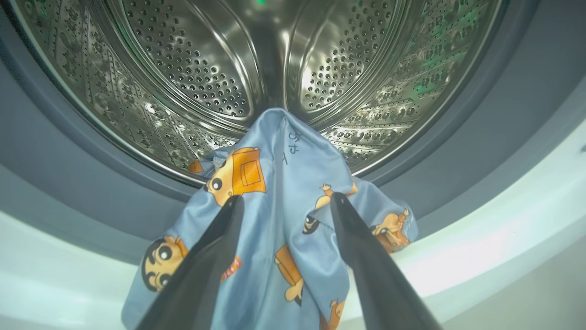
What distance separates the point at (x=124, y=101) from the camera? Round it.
Somewhere near 34 centimeters.
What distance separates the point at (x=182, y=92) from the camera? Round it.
Somewhere near 45 centimeters.
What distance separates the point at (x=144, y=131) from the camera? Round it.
Somewhere near 35 centimeters.
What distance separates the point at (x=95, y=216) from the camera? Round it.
Somewhere near 12 centimeters.
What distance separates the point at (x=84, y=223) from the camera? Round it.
Somewhere near 12 centimeters.
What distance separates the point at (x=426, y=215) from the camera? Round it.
Somewhere near 17 centimeters.
